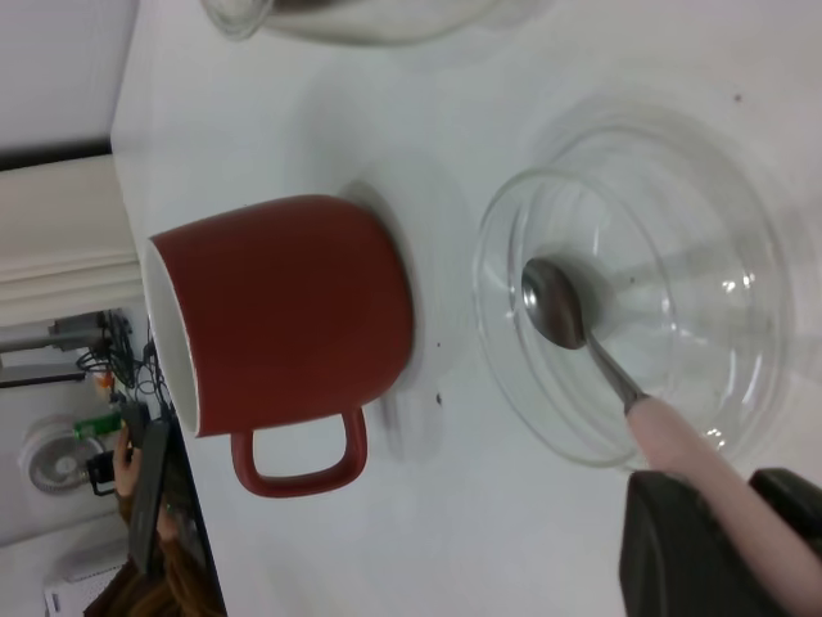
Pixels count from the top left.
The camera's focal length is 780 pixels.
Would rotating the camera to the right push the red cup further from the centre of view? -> yes
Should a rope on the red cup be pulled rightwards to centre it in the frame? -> yes
